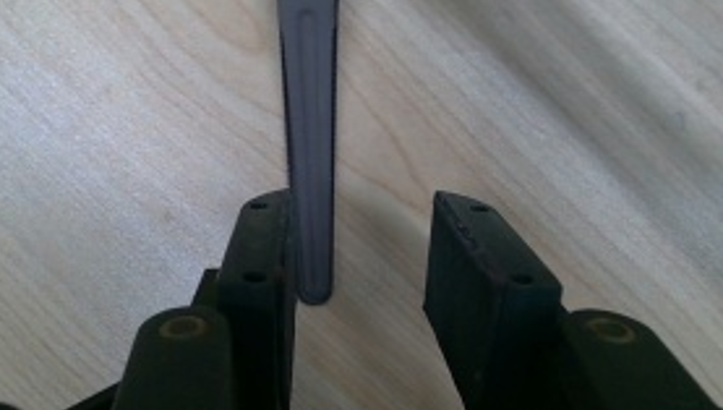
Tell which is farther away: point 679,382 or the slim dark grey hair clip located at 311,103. I'd go with the slim dark grey hair clip located at 311,103.
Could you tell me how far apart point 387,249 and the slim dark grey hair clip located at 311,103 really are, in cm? ~3.4 cm
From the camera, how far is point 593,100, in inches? It's about 4.7 in away.
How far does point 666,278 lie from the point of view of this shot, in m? Estimated at 0.124 m.
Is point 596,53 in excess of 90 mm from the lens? Yes
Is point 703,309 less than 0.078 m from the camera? No
